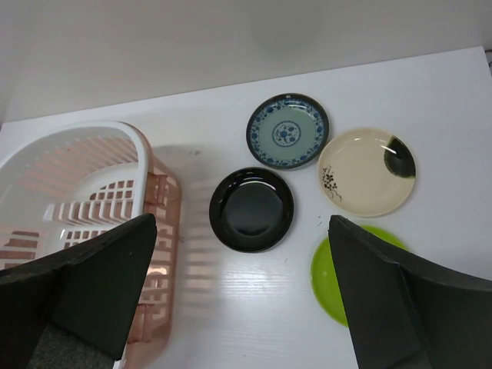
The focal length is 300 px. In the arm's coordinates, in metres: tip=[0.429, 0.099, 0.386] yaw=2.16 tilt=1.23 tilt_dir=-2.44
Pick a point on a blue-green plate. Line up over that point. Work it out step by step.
Blue-green plate: at (287, 131)
Going straight down, the gripper lands at: (314, 269)
Error right in the image ≈ -0.036 m
Error up in the image ≈ 0.249 m
Image right, in the arm's axes = (cos(yaw), sin(yaw)) = (cos(2.16), sin(2.16)) = (-0.556, 0.831)
Image up, in the arm's axes = (-sin(yaw), cos(yaw)) = (-0.831, -0.556)
Move = error right * image right + error up * image up = -0.036 * (-0.556, 0.831) + 0.249 * (-0.831, -0.556) = (-0.187, -0.168) m
Target = tip + move = (0.429, 0.099) + (-0.187, -0.168) = (0.242, -0.069) m
Length of the move = sqrt((-0.187)^2 + (-0.168)^2) = 0.251 m
Lined up already (within 0.02 m)? 0.251 >= 0.02, so no
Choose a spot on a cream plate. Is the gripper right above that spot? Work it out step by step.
Cream plate: at (362, 174)
Going straight down, the gripper lands at: (314, 269)
Error right in the image ≈ 0.087 m
Error up in the image ≈ 0.152 m
Image right, in the arm's axes = (cos(yaw), sin(yaw)) = (cos(2.16), sin(2.16)) = (-0.556, 0.831)
Image up, in the arm's axes = (-sin(yaw), cos(yaw)) = (-0.831, -0.556)
Move = error right * image right + error up * image up = 0.087 * (-0.556, 0.831) + 0.152 * (-0.831, -0.556) = (-0.175, -0.012) m
Target = tip + move = (0.429, 0.099) + (-0.175, -0.012) = (0.254, 0.087) m
Length of the move = sqrt((-0.175)^2 + (-0.012)^2) = 0.175 m
Lined up (within 0.02 m)? 0.175 >= 0.02, so no
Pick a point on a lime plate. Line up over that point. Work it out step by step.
Lime plate: at (326, 273)
Going straight down, the gripper lands at: (314, 269)
Error right in the image ≈ 0.018 m
Error up in the image ≈ -0.006 m
Image right, in the arm's axes = (cos(yaw), sin(yaw)) = (cos(2.16), sin(2.16)) = (-0.556, 0.831)
Image up, in the arm's axes = (-sin(yaw), cos(yaw)) = (-0.831, -0.556)
Move = error right * image right + error up * image up = 0.018 * (-0.556, 0.831) + (-0.006) * (-0.831, -0.556) = (-0.005, 0.018) m
Target = tip + move = (0.429, 0.099) + (-0.005, 0.018) = (0.424, 0.117) m
Length of the move = sqrt((-0.005)^2 + 0.018^2) = 0.019 m
Lined up already (within 0.02 m)? 0.019 < 0.02, so yes
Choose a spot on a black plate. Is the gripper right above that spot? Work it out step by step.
Black plate: at (251, 209)
Going straight down, the gripper lands at: (314, 269)
Error right in the image ≈ -0.102 m
Error up in the image ≈ 0.102 m
Image right, in the arm's axes = (cos(yaw), sin(yaw)) = (cos(2.16), sin(2.16)) = (-0.556, 0.831)
Image up, in the arm's axes = (-sin(yaw), cos(yaw)) = (-0.831, -0.556)
Move = error right * image right + error up * image up = -0.102 * (-0.556, 0.831) + 0.102 * (-0.831, -0.556) = (-0.028, -0.141) m
Target = tip + move = (0.429, 0.099) + (-0.028, -0.141) = (0.401, -0.042) m
Length of the move = sqrt((-0.028)^2 + (-0.141)^2) = 0.144 m
Lined up (within 0.02 m)? 0.144 >= 0.02, so no
